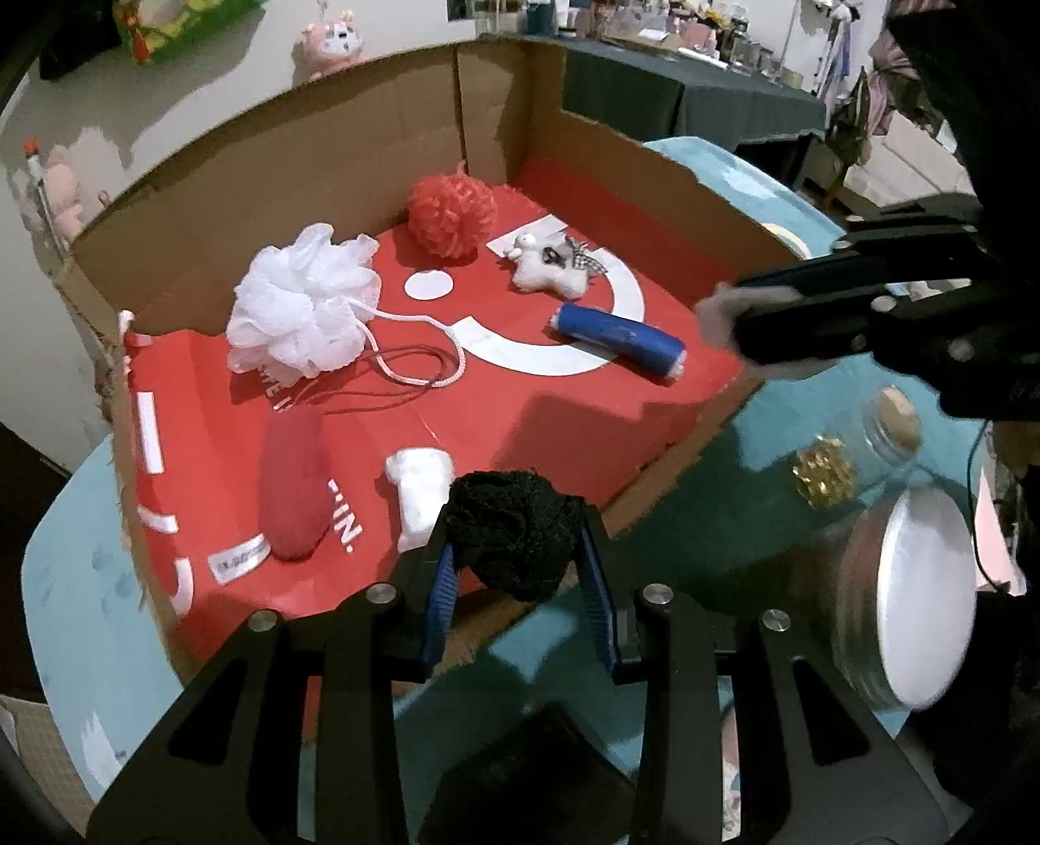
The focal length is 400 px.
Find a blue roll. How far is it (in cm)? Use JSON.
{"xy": [618, 338], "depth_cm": 21.3}
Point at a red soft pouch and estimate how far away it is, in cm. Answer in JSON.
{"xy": [293, 488], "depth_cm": 15.7}
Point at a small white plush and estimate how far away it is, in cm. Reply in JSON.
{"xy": [546, 264], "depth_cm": 24.6}
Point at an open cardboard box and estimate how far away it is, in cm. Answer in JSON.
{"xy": [364, 137], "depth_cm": 20.6}
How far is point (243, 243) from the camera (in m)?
0.20
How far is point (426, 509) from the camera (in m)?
0.16
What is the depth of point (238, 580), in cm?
14.0
